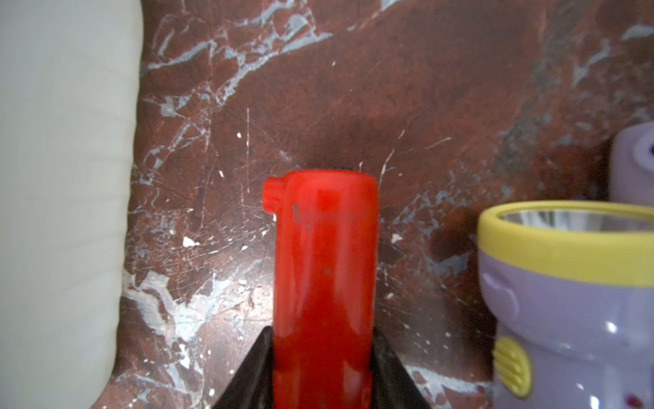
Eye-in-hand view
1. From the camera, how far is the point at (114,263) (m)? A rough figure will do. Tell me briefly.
In camera coordinates, the point at (114,263) has a depth of 0.11 m.
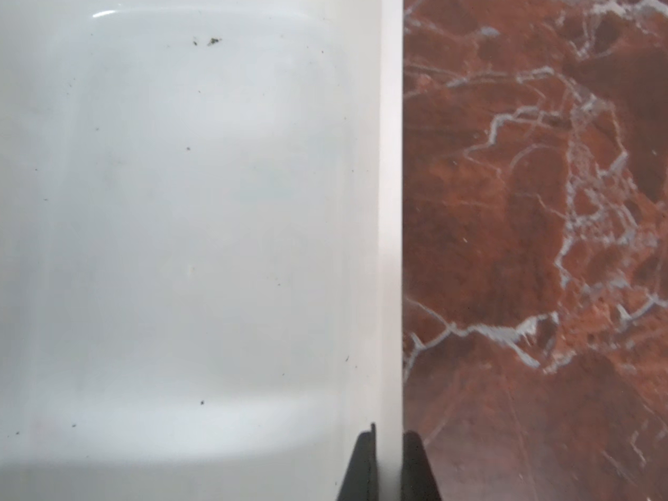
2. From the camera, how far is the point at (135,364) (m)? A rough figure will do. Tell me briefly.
In camera coordinates, the point at (135,364) has a depth of 0.15 m.
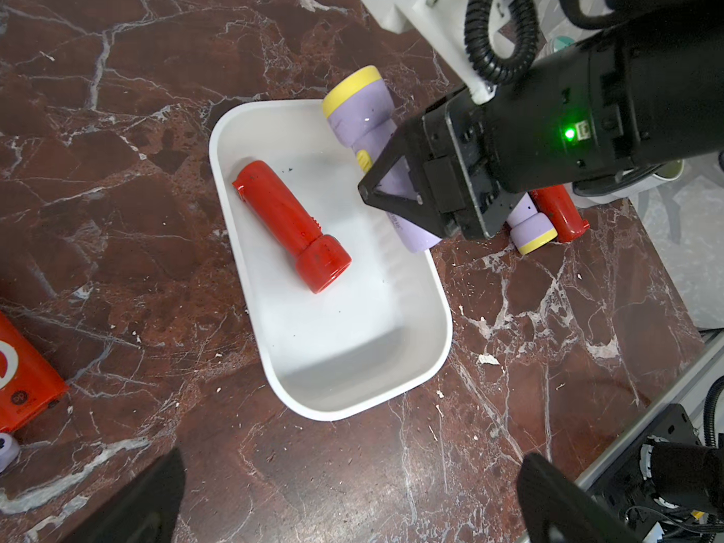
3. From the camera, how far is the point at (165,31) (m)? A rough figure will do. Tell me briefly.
In camera coordinates, the point at (165,31) has a depth of 0.34 m.
